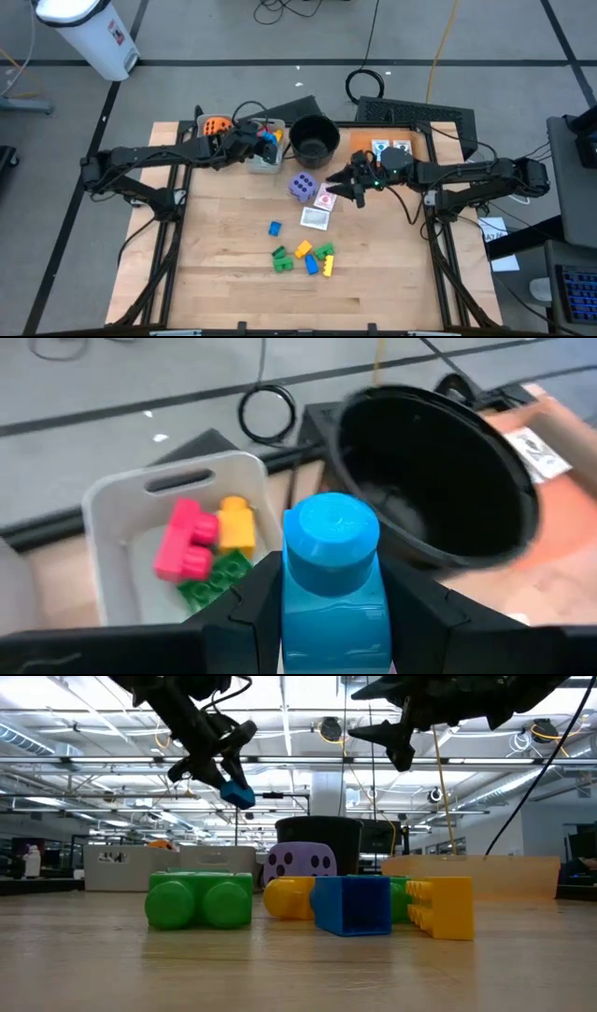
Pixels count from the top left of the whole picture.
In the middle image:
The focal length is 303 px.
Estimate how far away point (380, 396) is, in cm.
28.5
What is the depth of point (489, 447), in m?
0.28
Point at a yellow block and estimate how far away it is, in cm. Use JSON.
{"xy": [235, 521], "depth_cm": 28.4}
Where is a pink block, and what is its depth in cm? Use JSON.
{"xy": [185, 542], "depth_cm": 24.1}
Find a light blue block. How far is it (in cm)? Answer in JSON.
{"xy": [331, 575], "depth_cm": 7.8}
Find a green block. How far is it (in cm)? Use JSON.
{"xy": [210, 581], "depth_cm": 25.9}
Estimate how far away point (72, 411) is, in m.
1.38
